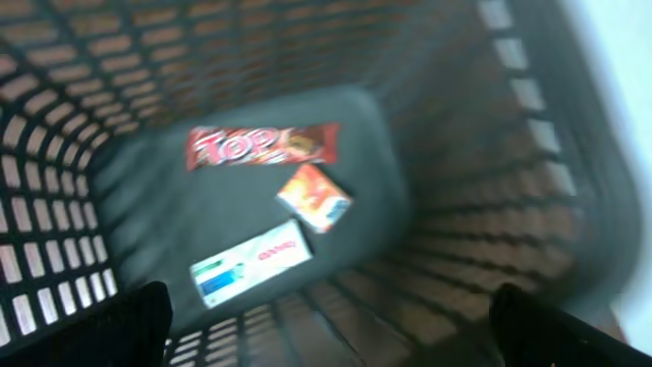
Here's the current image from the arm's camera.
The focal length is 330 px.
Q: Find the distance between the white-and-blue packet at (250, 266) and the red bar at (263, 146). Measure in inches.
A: Approximately 5.5 inches.
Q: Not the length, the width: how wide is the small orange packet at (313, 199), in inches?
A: Roughly 3.0 inches.
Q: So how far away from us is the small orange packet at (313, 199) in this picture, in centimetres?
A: 39.4 centimetres from the camera.
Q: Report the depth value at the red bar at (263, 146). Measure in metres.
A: Maybe 0.397 metres.
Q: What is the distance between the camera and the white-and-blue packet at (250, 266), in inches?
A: Somewhere near 14.7 inches.
